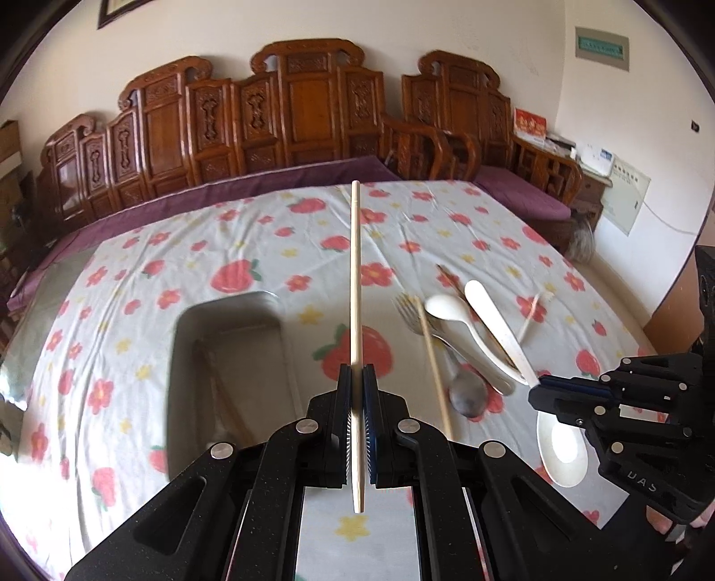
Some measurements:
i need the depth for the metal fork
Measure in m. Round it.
0.34

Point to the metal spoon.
467,395

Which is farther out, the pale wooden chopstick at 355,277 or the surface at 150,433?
surface at 150,433

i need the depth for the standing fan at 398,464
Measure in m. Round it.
No standing fan visible.

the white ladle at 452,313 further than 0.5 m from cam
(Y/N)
N.

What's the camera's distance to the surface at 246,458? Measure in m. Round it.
0.07

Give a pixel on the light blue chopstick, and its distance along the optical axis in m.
No light blue chopstick in view.

